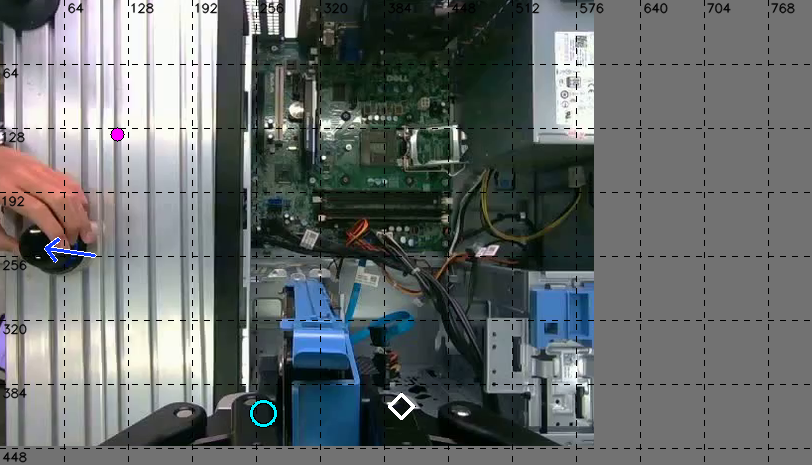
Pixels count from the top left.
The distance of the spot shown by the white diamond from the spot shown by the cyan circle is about 0.039 m.
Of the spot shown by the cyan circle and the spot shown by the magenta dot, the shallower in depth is the spot shown by the cyan circle.
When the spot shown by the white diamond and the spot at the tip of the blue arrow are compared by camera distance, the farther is the spot at the tip of the blue arrow.
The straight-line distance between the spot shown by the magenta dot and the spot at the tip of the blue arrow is 0.154 m.
